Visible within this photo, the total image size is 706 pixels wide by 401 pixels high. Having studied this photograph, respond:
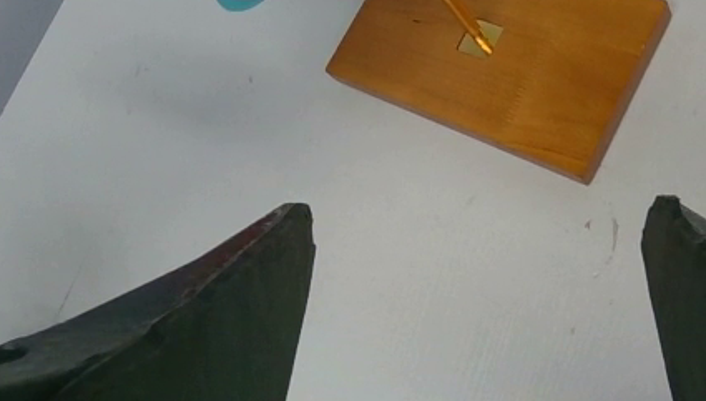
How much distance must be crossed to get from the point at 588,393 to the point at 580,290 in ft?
0.181

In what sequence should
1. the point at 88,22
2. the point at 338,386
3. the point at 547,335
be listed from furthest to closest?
the point at 88,22
the point at 338,386
the point at 547,335

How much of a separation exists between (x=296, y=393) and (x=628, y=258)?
22.6 cm

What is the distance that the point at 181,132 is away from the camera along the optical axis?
24.17 inches

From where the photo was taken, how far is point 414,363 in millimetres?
440

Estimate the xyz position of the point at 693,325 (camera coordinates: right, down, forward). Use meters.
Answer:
(0.055, 0.020, 0.110)

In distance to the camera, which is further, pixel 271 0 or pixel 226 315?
pixel 271 0

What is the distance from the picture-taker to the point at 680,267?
11.6 centimetres

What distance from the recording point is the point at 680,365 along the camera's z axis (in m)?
0.118

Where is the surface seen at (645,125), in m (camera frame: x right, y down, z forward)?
(0.172, -0.043, 0.399)

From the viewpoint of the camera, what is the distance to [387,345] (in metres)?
0.454

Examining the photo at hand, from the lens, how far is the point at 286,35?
1.916ft

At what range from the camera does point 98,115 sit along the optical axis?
0.680 metres

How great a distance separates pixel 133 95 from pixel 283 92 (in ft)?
0.545

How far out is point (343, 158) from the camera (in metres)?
0.515

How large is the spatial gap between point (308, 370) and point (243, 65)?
0.836ft

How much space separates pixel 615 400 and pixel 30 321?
47.3 cm

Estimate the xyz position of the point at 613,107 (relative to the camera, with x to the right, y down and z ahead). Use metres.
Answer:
(0.150, -0.053, 0.392)

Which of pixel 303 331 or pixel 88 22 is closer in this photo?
pixel 303 331

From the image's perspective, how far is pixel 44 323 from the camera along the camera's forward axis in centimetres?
63.0

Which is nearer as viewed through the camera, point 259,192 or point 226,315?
point 226,315

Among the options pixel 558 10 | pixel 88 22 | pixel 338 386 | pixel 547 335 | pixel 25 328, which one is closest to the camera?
pixel 547 335
